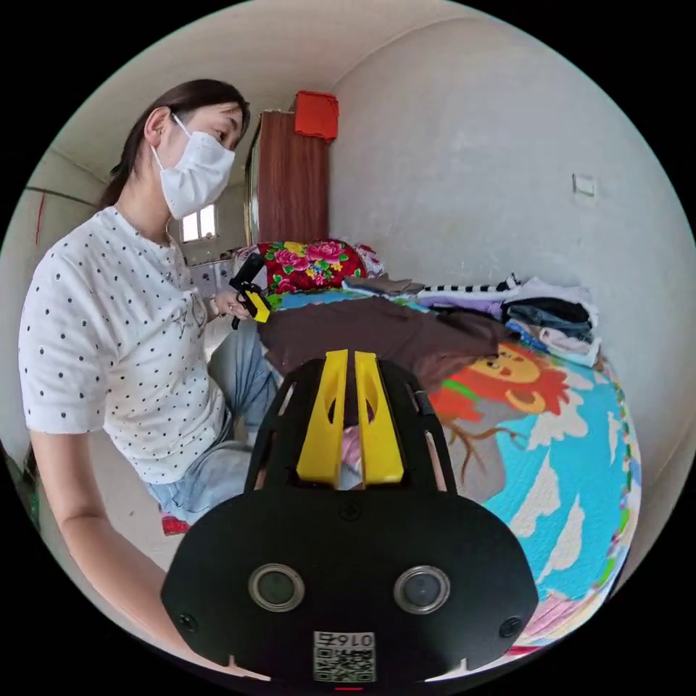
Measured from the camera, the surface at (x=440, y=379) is 33.6 cm away.
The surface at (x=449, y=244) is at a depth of 93.5 cm.
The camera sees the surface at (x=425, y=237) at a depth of 104.0 cm.
